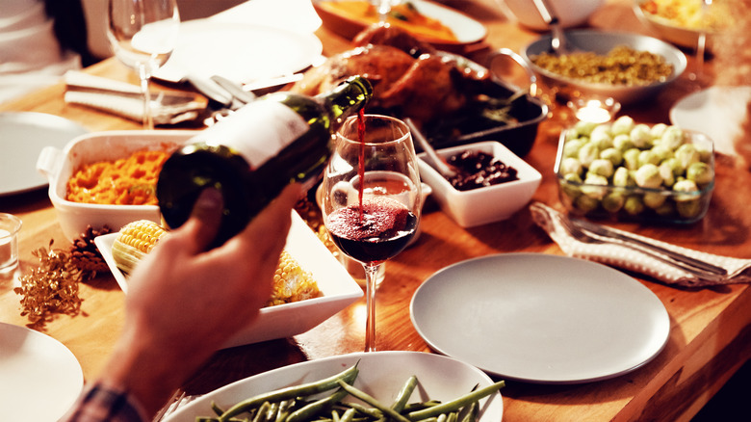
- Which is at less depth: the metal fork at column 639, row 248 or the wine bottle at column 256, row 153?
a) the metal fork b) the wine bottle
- b
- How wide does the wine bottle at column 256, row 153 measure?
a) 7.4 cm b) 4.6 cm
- a
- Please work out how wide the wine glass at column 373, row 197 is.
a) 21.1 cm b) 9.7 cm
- b
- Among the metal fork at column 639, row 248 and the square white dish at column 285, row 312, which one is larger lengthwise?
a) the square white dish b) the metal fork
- a
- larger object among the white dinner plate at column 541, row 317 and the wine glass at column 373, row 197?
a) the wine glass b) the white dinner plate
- b
